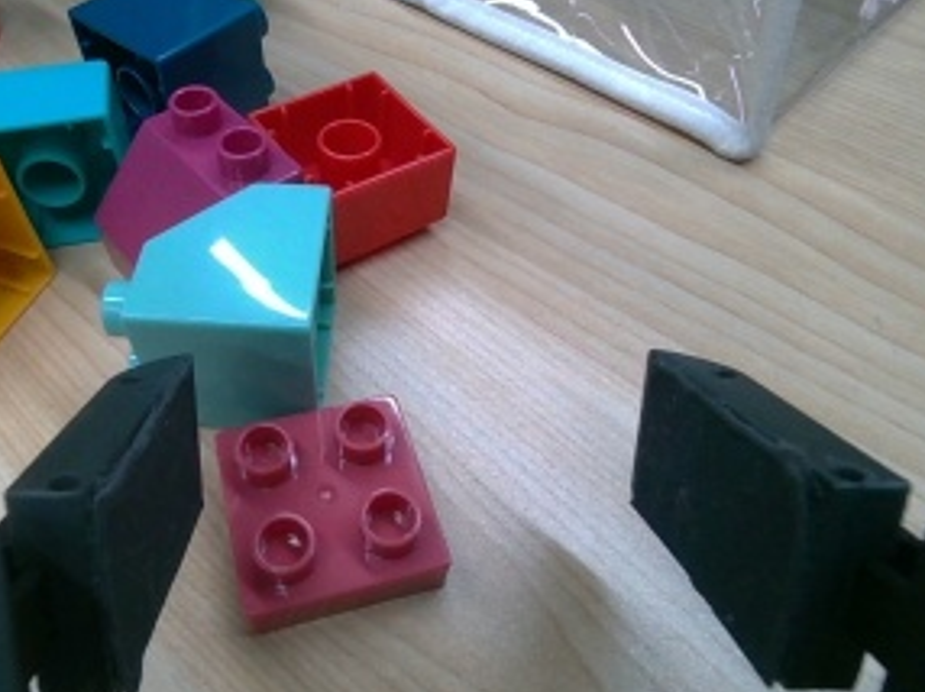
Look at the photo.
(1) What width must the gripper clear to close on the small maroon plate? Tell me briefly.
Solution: Maybe 32 mm.
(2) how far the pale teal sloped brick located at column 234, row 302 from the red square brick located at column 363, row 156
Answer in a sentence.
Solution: I get 49 mm.
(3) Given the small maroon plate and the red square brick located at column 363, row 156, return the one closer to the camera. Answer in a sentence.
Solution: That would be the small maroon plate.
